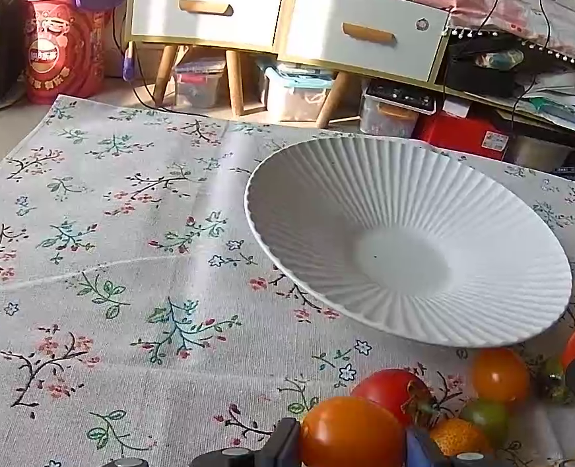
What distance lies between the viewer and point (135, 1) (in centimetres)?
91.6

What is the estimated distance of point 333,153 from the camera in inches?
11.98

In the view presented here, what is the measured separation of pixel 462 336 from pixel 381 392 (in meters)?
0.045

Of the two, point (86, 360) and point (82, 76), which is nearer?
point (86, 360)

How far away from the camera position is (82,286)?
22.7 centimetres

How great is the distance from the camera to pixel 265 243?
0.701 feet

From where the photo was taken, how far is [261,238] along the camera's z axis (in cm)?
21.5

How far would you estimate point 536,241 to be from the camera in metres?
0.261

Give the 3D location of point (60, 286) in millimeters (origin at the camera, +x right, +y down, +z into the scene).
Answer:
(-113, 22, 224)

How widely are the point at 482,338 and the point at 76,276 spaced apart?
193 mm

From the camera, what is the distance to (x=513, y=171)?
1.309 feet

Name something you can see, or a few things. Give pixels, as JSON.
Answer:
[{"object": "orange tomato", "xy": [351, 440]}]

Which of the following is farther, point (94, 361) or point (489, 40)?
point (489, 40)

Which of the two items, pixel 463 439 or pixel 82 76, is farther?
pixel 82 76

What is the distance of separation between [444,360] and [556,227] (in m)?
0.194

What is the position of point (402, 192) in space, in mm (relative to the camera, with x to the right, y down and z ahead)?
(71, -26, 303)

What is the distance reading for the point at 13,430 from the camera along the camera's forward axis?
0.161 m

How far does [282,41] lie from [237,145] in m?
0.692
